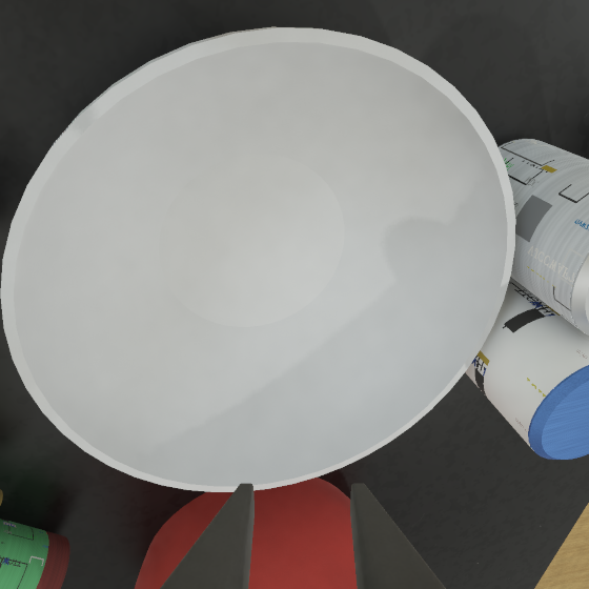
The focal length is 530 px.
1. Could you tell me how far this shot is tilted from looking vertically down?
Roughly 34°
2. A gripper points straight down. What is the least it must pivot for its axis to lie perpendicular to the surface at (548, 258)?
Roughly 90°
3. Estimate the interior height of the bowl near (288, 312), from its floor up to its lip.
Roughly 2.8 inches
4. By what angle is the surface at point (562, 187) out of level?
Roughly 90°
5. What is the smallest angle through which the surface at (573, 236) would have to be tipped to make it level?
Roughly 90°
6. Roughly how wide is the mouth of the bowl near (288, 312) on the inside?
Roughly 8.9 inches
